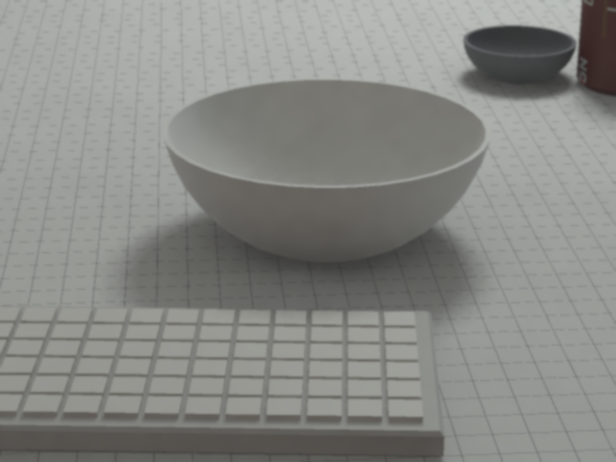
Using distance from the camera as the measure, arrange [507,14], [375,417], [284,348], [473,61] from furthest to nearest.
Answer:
1. [507,14]
2. [473,61]
3. [284,348]
4. [375,417]

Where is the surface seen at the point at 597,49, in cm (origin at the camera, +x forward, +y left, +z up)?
(122.0, -22.2, 13.9)

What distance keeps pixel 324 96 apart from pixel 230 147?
0.244 ft

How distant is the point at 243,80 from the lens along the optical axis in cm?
126.7

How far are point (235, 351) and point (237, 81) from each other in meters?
0.500

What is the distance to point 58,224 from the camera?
994 millimetres

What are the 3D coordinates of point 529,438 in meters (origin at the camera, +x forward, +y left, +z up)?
(0.754, -0.105, -0.098)

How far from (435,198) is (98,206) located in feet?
0.792

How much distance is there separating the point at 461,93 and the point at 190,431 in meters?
0.567

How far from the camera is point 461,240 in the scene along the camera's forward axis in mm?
973

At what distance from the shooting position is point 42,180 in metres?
1.064

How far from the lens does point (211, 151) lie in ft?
3.294

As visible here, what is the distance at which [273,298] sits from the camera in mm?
895

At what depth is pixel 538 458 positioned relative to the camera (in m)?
0.738

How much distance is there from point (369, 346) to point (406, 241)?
13.6 cm

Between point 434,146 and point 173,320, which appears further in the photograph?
point 434,146

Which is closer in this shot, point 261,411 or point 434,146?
point 261,411

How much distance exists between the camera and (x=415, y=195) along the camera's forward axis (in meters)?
0.883

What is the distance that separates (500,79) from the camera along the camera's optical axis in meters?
1.252

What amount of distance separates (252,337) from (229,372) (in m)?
0.035

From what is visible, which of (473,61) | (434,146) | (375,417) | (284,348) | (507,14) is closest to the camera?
(375,417)

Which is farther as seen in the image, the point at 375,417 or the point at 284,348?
the point at 284,348

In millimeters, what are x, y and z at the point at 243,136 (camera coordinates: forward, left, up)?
(1026, 42, 61)
